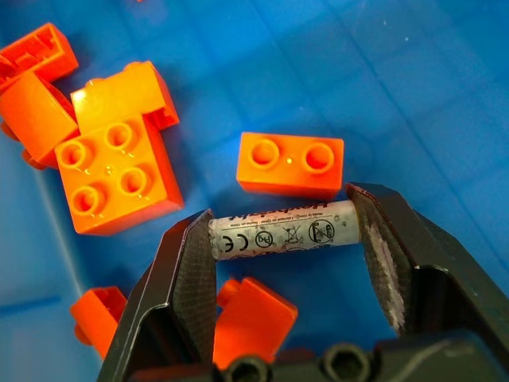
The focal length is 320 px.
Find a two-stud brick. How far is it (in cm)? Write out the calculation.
Position in the image: (290, 165)
Edges: (238, 162), (343, 169)
Span in the image = √((343 - 238)² + (169 - 162)²) = 105 px
Real span ≈ 3.2 cm
Distance = focal length · real span / span in the image = 320 · 3.2 / 105 = 9.8 cm
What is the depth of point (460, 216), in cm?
10.2
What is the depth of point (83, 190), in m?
0.097
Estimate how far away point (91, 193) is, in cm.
9.7
